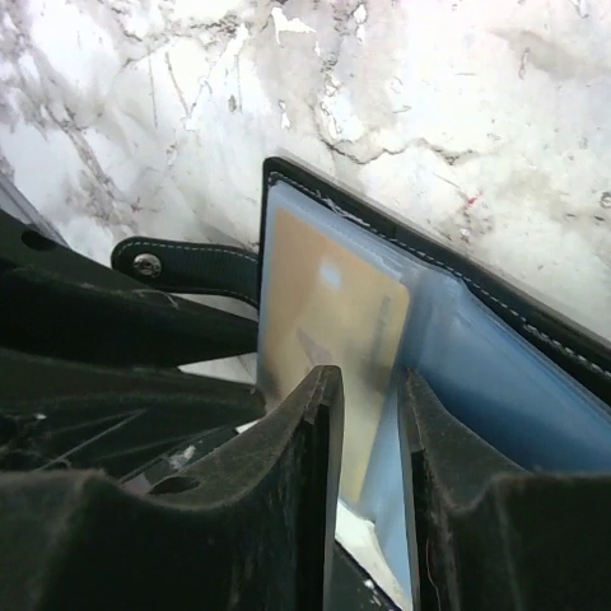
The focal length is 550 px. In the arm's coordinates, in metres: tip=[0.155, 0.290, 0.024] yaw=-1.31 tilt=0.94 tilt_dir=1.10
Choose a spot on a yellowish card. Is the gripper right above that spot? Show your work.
Yellowish card: pixel (335, 308)
Where the gripper would land: (380, 374)
Offset right in the picture: about -0.019 m
Offset up in the picture: about 0.015 m
Picture right, in the arm's axes = (cos(yaw), sin(yaw)) = (cos(-1.31), sin(-1.31)) = (0.258, -0.966)
Picture up, in the arm's axes = (-sin(yaw), cos(yaw)) = (0.966, 0.258)
Move = offset right * picture right + offset up * picture up = -0.019 * (0.258, -0.966) + 0.015 * (0.966, 0.258) = (0.010, 0.022) m
Target = tip + move = (0.155, 0.290) + (0.010, 0.022) = (0.165, 0.312) m
Distance to move = sqrt(0.010^2 + 0.022^2) = 0.024 m
Lined up (within 0.02 m)? 0.024 >= 0.02, so no
